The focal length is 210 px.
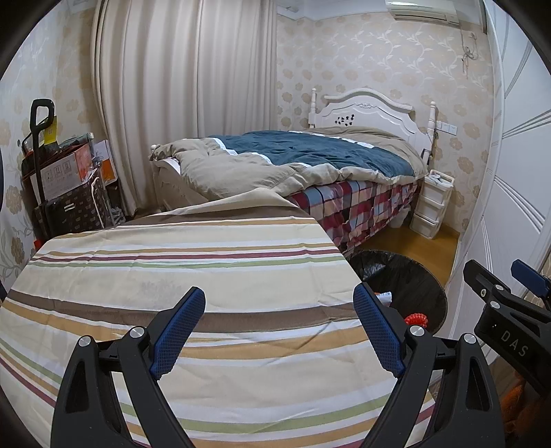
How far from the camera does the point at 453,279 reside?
3.017ft

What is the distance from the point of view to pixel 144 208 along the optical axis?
175.5cm

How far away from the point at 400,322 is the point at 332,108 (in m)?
2.671

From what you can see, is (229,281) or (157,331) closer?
(157,331)

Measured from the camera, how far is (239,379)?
17.2cm

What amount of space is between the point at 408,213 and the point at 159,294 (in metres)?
2.026

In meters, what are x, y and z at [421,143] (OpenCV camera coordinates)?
(1.396, -0.853, 1.557)

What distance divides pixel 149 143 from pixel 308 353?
2.002 meters

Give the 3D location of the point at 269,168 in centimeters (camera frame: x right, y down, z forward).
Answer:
(-2.2, -18.5, 60.1)

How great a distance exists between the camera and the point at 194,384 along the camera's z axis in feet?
0.526

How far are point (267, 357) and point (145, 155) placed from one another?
198.3 cm

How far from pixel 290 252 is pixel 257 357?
196 mm

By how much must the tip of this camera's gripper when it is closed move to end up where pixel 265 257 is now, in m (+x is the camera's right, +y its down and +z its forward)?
(-0.018, 0.008, 0.213)

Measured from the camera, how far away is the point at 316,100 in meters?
2.320

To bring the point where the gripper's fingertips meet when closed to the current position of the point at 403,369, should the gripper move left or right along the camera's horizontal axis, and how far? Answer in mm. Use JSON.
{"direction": "right", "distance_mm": 45}

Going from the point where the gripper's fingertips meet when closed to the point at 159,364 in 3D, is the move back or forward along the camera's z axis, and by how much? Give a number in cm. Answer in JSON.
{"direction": "back", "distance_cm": 7.3}

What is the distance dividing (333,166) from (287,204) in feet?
1.260

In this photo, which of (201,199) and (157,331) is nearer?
(157,331)

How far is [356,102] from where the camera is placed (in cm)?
191.7

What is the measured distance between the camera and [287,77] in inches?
86.29

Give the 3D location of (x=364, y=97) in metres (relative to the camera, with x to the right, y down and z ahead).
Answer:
(0.954, -1.464, 1.824)

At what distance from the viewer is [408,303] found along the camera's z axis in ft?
1.361

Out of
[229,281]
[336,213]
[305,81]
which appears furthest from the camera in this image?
[305,81]

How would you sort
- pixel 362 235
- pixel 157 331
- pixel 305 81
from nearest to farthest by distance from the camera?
pixel 157 331 < pixel 362 235 < pixel 305 81

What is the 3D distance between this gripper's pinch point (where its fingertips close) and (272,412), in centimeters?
13.4

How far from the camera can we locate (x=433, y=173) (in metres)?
1.539

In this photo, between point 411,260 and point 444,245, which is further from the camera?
point 444,245
